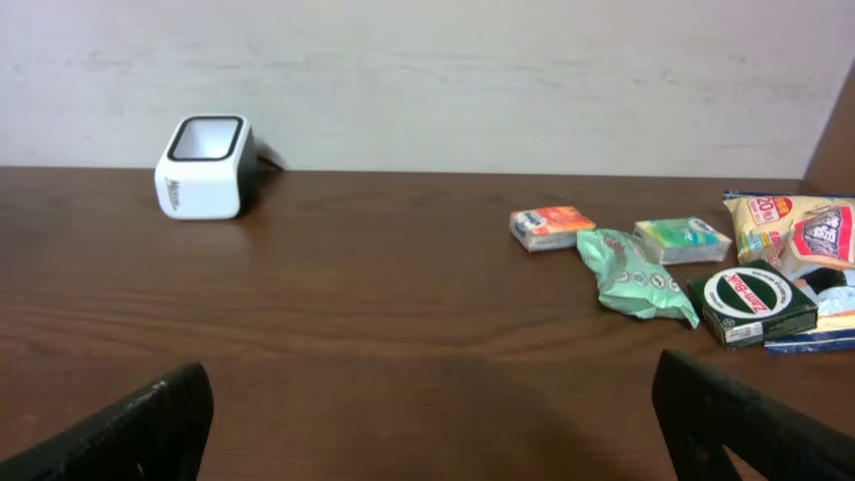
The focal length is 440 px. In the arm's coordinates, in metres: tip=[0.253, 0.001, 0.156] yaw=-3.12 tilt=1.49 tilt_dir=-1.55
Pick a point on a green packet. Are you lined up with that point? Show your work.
Green packet: at (641, 278)
Where the gripper would land if lowered straight down: below the picture
Offset right in the picture: about 0.178 m
Offset up in the picture: about 0.230 m
Picture right, in the arm's axes = (cos(yaw), sin(yaw)) = (cos(-3.12), sin(-3.12)) = (-1.000, -0.022)
Picture up, in the arm's axes = (-sin(yaw), cos(yaw)) = (0.022, -1.000)
Move = offset right * picture right + offset up * picture up = 0.178 * (-1.000, -0.022) + 0.230 * (0.022, -1.000) = (-0.173, -0.234) m
New position = tip + move = (0.253, 0.001) + (-0.173, -0.234) = (0.080, -0.233) m
Length of the move = sqrt((-0.173)^2 + (-0.234)^2) = 0.291 m
Lined up (within 0.02 m)? 0.291 >= 0.02, so no
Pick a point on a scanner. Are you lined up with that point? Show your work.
Scanner: at (205, 163)
Where the gripper would land if lowered straight down: below the picture
Offset right in the picture: about -0.231 m
Offset up in the picture: about 0.362 m
Picture right, in the arm's axes = (cos(yaw), sin(yaw)) = (cos(-3.12), sin(-3.12)) = (-1.000, -0.022)
Picture up, in the arm's axes = (-sin(yaw), cos(yaw)) = (0.022, -1.000)
Move = offset right * picture right + offset up * picture up = -0.231 * (-1.000, -0.022) + 0.362 * (0.022, -1.000) = (0.239, -0.357) m
New position = tip + move = (0.253, 0.001) + (0.239, -0.357) = (0.492, -0.356) m
Length of the move = sqrt(0.239^2 + (-0.357)^2) = 0.430 m
Lined up (within 0.02 m)? 0.430 >= 0.02, so no
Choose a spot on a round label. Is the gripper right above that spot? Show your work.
Round label: at (755, 301)
Where the gripper would land if lowered straight down: below the picture
Offset right in the picture: about 0.260 m
Offset up in the picture: about 0.207 m
Picture right, in the arm's axes = (cos(yaw), sin(yaw)) = (cos(-3.12), sin(-3.12)) = (-1.000, -0.022)
Picture up, in the arm's axes = (-sin(yaw), cos(yaw)) = (0.022, -1.000)
Move = offset right * picture right + offset up * picture up = 0.260 * (-1.000, -0.022) + 0.207 * (0.022, -1.000) = (-0.255, -0.213) m
New position = tip + move = (0.253, 0.001) + (-0.255, -0.213) = (-0.002, -0.212) m
Length of the move = sqrt((-0.255)^2 + (-0.213)^2) = 0.332 m
Lined up (within 0.02 m)? 0.332 >= 0.02, so no
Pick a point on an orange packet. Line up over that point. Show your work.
Orange packet: at (551, 226)
Where the gripper would land if lowered straight down: below the picture
Offset right in the picture: about 0.128 m
Offset up in the picture: about 0.328 m
Picture right, in the arm's axes = (cos(yaw), sin(yaw)) = (cos(-3.12), sin(-3.12)) = (-1.000, -0.022)
Picture up, in the arm's axes = (-sin(yaw), cos(yaw)) = (0.022, -1.000)
Move = offset right * picture right + offset up * picture up = 0.128 * (-1.000, -0.022) + 0.328 * (0.022, -1.000) = (-0.121, -0.331) m
New position = tip + move = (0.253, 0.001) + (-0.121, -0.331) = (0.132, -0.330) m
Length of the move = sqrt((-0.121)^2 + (-0.331)^2) = 0.352 m
Lined up to begin with (within 0.02 m)? 0.352 >= 0.02, so no
